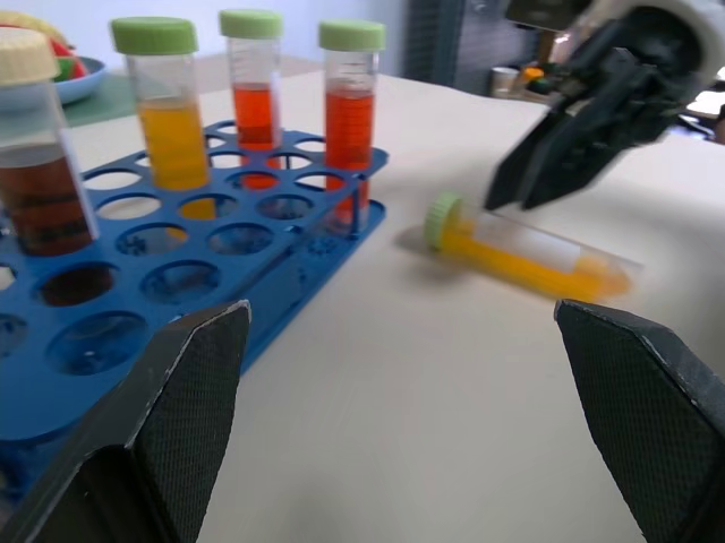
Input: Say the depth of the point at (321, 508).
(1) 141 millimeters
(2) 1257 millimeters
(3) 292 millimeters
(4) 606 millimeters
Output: (1) 141 millimeters
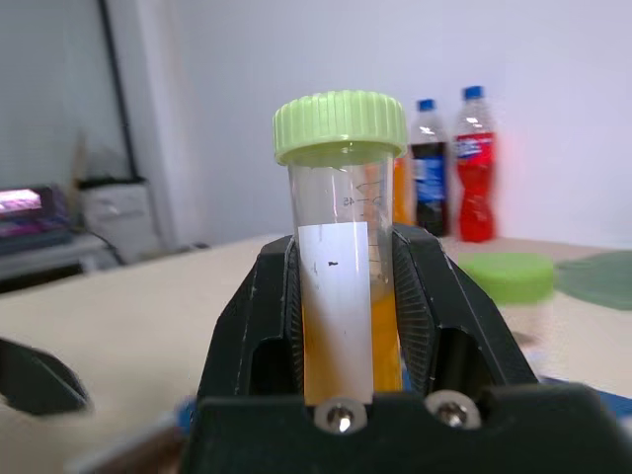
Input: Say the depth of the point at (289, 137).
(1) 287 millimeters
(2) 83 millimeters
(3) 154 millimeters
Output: (2) 83 millimeters
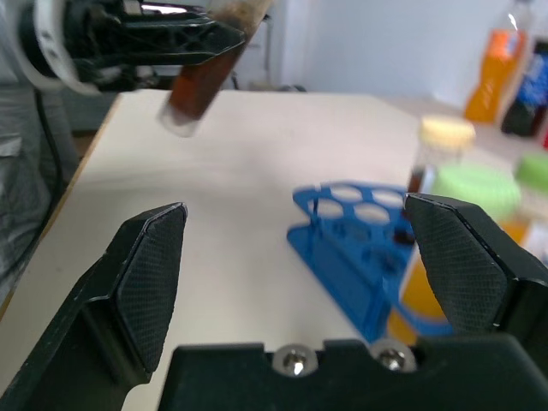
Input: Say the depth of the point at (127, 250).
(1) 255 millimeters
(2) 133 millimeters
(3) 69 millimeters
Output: (3) 69 millimeters
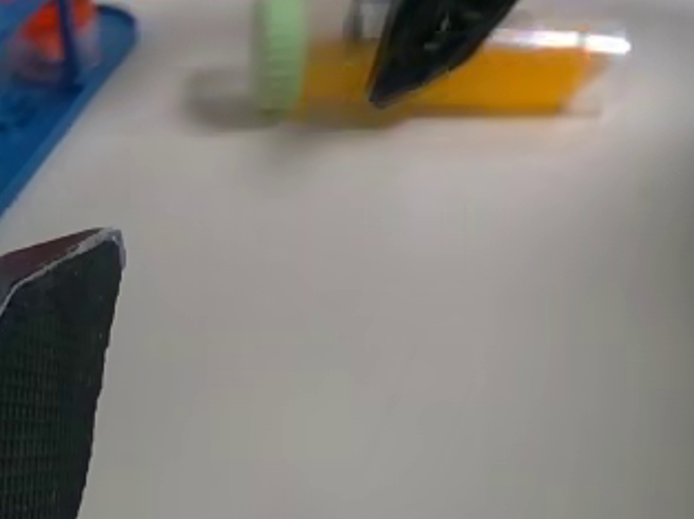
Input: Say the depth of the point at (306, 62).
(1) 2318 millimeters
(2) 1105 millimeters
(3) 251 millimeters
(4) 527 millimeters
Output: (3) 251 millimeters
